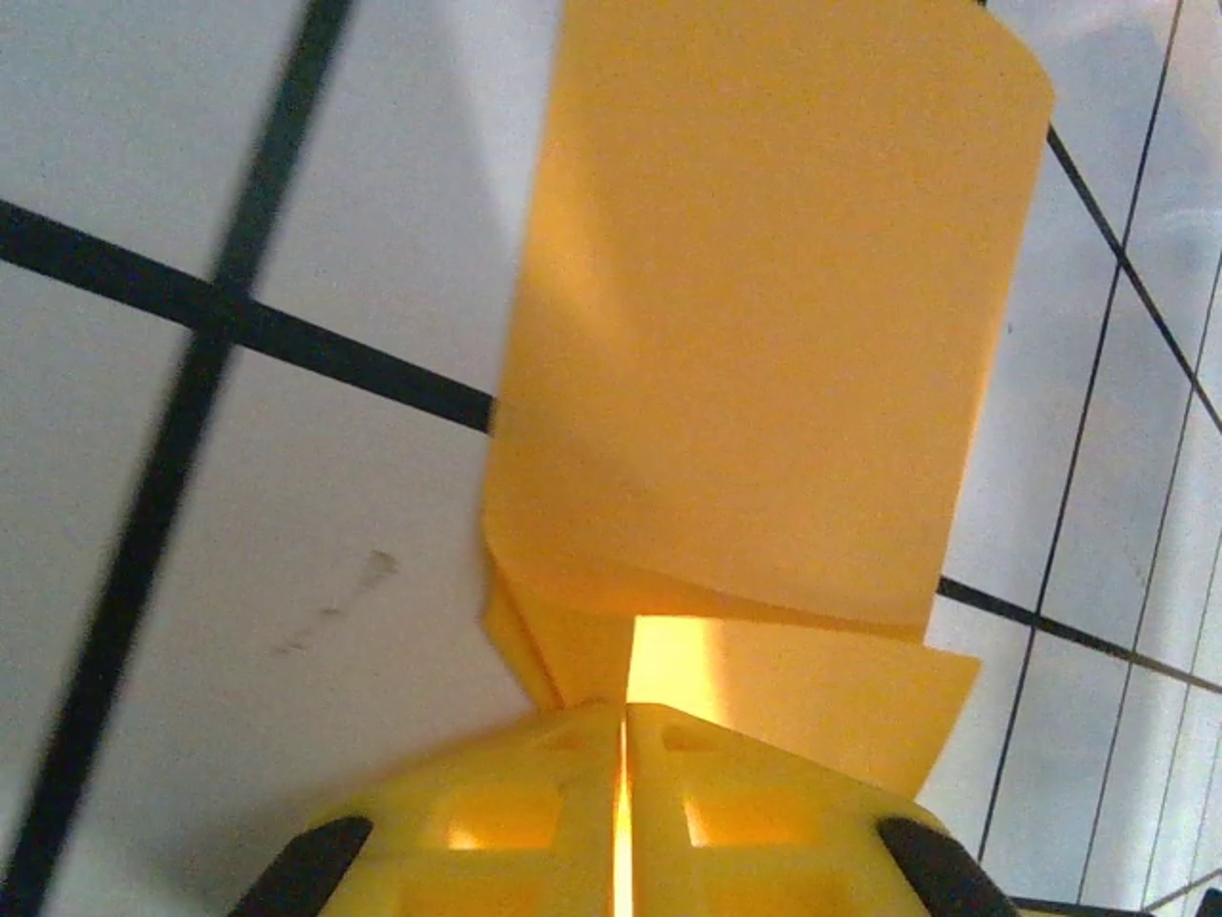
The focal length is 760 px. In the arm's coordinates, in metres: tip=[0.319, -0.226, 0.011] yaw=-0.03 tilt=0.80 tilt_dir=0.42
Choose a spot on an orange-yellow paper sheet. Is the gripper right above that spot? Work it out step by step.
Orange-yellow paper sheet: pixel (783, 186)
Where the gripper would land: (603, 730)
Offset right in the image: about 0.030 m
Offset up in the image: about 0.070 m
Image right, in the arm's axes = (cos(yaw), sin(yaw)) = (cos(-0.03), sin(-0.03)) = (1.000, -0.030)
Image up, in the arm's axes = (-sin(yaw), cos(yaw)) = (0.030, 1.000)
Move = offset right * image right + offset up * image up = 0.030 * (1.000, -0.030) + 0.070 * (0.030, 1.000) = (0.032, 0.069) m
New position = tip + move = (0.319, -0.226) + (0.032, 0.069) = (0.351, -0.157) m
Distance to move = sqrt(0.032^2 + 0.069^2) = 0.076 m
Lined up (within 0.02 m)? 0.076 >= 0.02, so no
